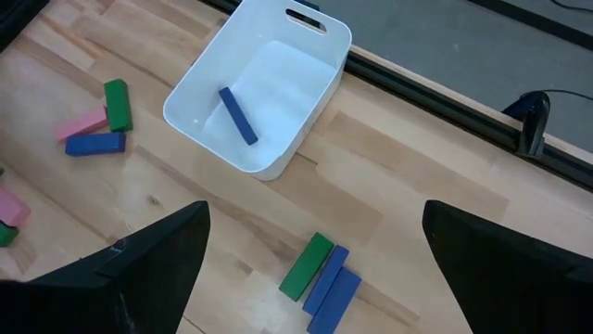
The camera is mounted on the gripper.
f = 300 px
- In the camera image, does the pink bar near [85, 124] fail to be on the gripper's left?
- No.
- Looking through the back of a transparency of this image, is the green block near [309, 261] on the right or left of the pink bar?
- Left.
